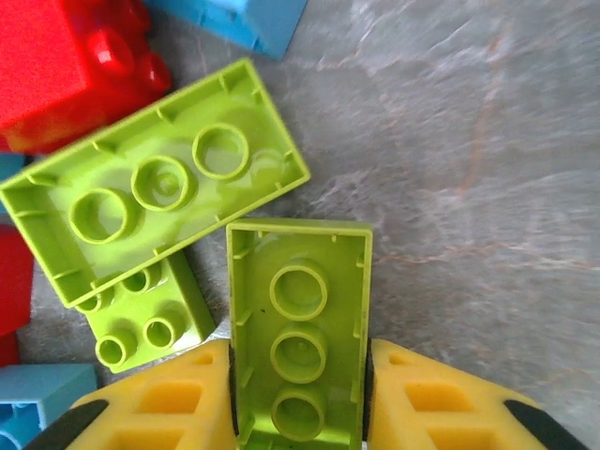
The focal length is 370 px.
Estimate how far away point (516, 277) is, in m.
0.093
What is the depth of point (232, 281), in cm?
8.3
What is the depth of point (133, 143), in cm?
8.6
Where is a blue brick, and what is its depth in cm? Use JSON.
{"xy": [38, 393], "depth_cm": 9.7}
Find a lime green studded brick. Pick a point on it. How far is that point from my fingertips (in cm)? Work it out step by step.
Where the fingertips would meet: at (305, 359), depth ≈ 9.3 cm
Lime green studded brick: at (298, 272), depth ≈ 8.6 cm
Forward = object depth - fingertip depth = 8.6 - 9.3 = -0.7 cm
Right of the fingertips ≈ -0.2 cm
Down from the fingertips ≈ -2.3 cm
Distance = sqrt(forward^2 + right^2 + down^2) = sqrt((-0.7)^2 + (-0.2)^2 + (-2.3)^2) = 2.4 cm
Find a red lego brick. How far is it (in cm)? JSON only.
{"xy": [17, 258], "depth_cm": 11.0}
